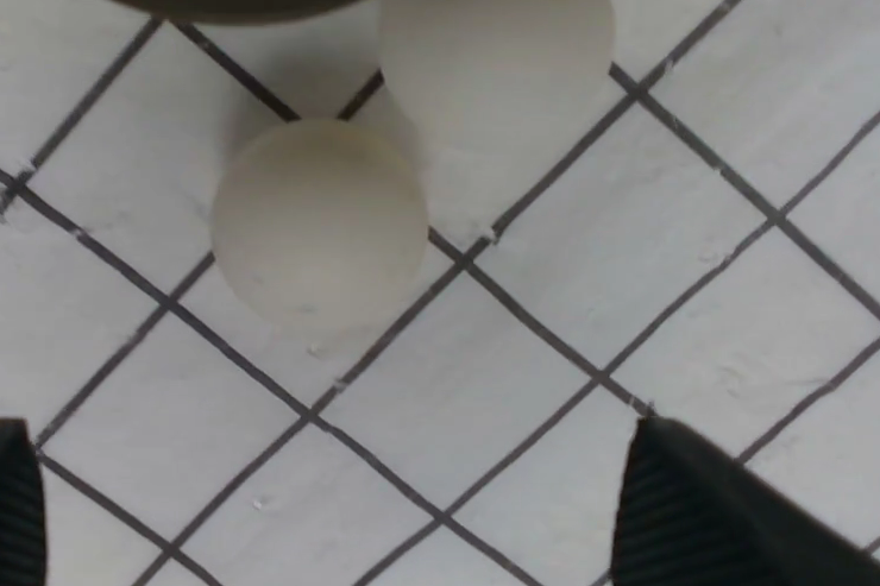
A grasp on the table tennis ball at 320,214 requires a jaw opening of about 40 millimetres.
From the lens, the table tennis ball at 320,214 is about 193 millimetres away.
